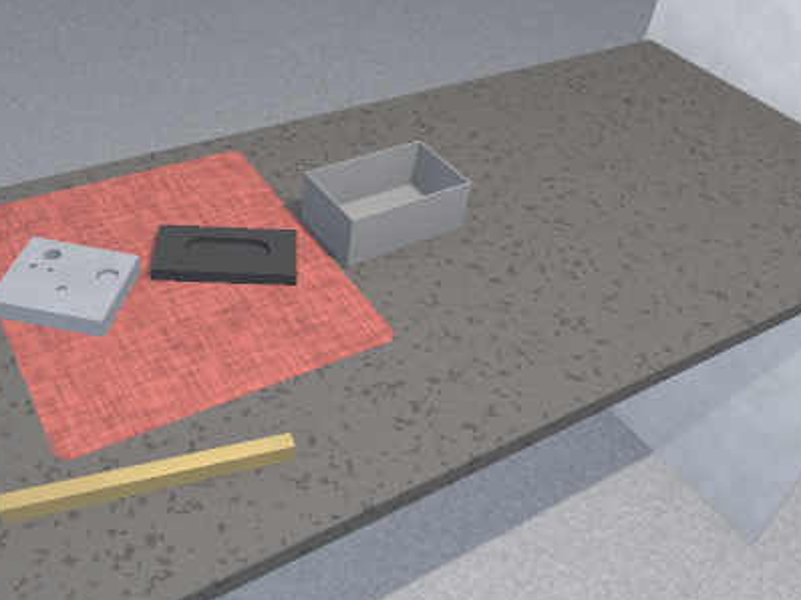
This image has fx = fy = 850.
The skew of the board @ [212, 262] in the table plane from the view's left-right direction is 6°.
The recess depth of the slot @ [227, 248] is 0.8 centimeters.
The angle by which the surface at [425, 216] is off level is 90°.
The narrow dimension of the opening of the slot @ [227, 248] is 4.0 centimeters.
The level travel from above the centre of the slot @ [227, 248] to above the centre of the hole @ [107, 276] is 14.0 centimeters.
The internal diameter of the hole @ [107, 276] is 2.4 centimeters.
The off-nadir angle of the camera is 48°.
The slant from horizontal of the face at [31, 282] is 0°.
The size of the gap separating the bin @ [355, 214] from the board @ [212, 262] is 2.9 centimeters.
